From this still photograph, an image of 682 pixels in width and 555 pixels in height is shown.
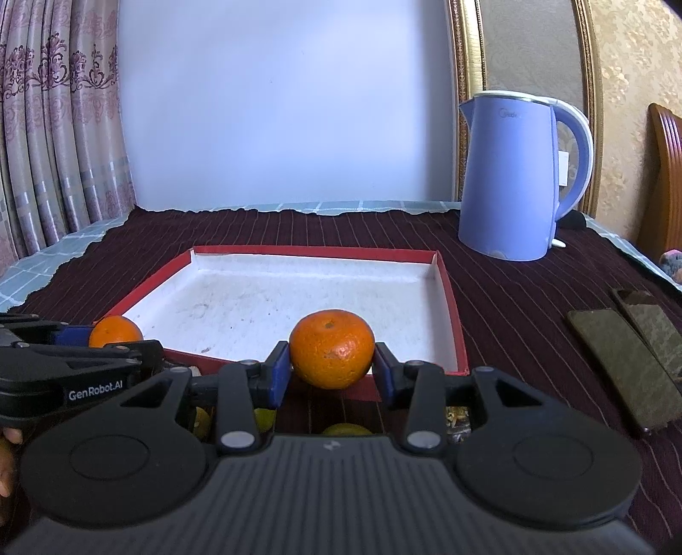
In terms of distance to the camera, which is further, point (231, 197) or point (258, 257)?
point (231, 197)

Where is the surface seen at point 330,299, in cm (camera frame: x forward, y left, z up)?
(33.2, 0.3, -2.8)

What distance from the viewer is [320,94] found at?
2.652 feet

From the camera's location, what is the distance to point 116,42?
0.816 meters

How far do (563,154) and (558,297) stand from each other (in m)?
0.544

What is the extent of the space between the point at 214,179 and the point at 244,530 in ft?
3.645

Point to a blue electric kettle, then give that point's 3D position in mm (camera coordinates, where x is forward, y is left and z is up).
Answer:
[516,179], at (362, -246, 124)

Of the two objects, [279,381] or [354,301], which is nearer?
[279,381]

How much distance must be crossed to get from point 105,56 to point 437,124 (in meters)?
1.331

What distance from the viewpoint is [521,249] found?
388 mm

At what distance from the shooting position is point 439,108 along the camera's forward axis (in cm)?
74.5

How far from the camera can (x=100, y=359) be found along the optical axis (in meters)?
0.125

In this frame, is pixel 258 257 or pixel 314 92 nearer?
pixel 258 257

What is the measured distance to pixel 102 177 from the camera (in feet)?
3.271

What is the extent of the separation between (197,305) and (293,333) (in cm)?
23.8

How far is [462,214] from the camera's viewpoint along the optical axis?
17.99 inches

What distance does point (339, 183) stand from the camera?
36.15 inches

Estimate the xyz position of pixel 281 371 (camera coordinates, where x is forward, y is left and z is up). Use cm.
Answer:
(10.9, 1.8, -3.5)
